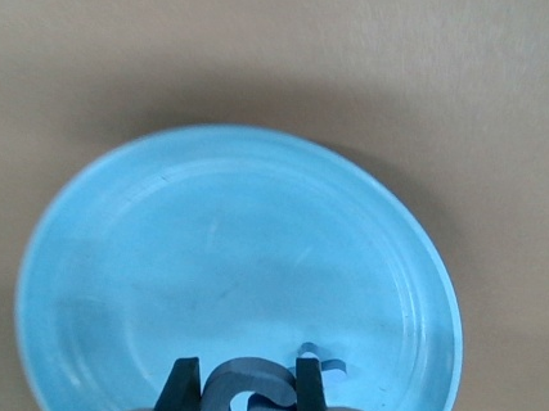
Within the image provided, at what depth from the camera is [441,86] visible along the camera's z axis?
0.20m

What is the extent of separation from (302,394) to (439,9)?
156 mm

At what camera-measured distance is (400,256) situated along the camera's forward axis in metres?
0.21

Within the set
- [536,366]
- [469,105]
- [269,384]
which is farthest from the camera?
[536,366]

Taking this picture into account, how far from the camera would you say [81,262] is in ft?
0.77

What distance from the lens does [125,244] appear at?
0.768 ft

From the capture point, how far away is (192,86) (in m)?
0.22

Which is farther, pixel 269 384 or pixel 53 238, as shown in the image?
pixel 53 238

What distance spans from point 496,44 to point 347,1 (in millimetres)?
62

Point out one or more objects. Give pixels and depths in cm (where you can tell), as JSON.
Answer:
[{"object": "small blue letter", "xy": [318, 358]}, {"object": "blue plate", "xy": [226, 229], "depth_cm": 22.7}]

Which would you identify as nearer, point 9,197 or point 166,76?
point 166,76

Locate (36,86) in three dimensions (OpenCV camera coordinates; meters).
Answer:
(-0.108, -0.054, 0.226)

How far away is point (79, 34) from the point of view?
218 millimetres

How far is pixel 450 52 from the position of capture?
0.20m

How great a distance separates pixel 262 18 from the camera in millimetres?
207

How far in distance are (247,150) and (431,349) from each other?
117 mm

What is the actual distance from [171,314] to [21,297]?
0.07 meters

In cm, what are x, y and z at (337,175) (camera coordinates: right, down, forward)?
(2.6, -1.2, 20.4)
